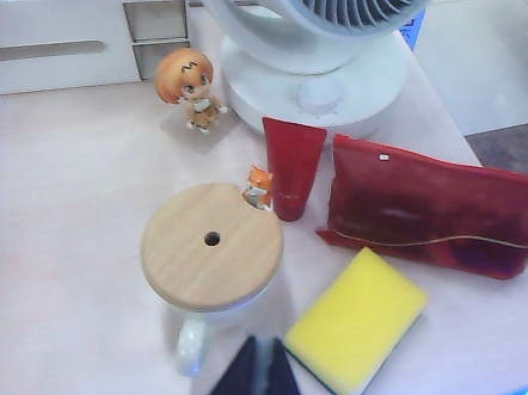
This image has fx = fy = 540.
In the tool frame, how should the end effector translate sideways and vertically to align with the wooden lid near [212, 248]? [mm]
70 millimetres to the left, then 195 millimetres down
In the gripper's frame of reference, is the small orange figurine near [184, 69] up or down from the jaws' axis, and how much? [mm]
120 millimetres down
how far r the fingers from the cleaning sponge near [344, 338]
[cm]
Around 34.7 centimetres
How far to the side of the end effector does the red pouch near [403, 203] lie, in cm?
8.1 centimetres to the right
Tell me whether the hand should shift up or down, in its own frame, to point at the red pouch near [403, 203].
Down
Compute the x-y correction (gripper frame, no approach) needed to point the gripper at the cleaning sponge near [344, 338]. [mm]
29 millimetres to the right, then 266 millimetres down
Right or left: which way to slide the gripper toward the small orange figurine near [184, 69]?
Left
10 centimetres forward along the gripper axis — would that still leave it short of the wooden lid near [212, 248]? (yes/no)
Yes
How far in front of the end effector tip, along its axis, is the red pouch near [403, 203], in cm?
Around 31.2 centimetres
